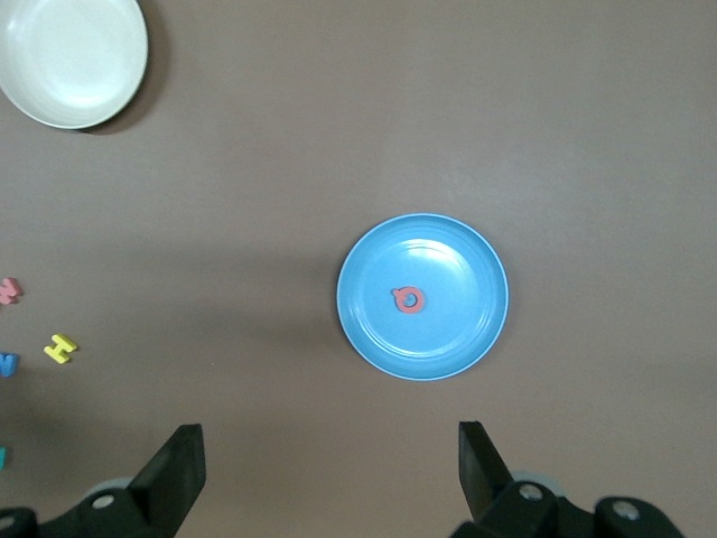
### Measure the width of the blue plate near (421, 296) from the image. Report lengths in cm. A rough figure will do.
20 cm wide.

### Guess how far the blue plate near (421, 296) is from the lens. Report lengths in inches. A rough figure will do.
Looks like 20 in.

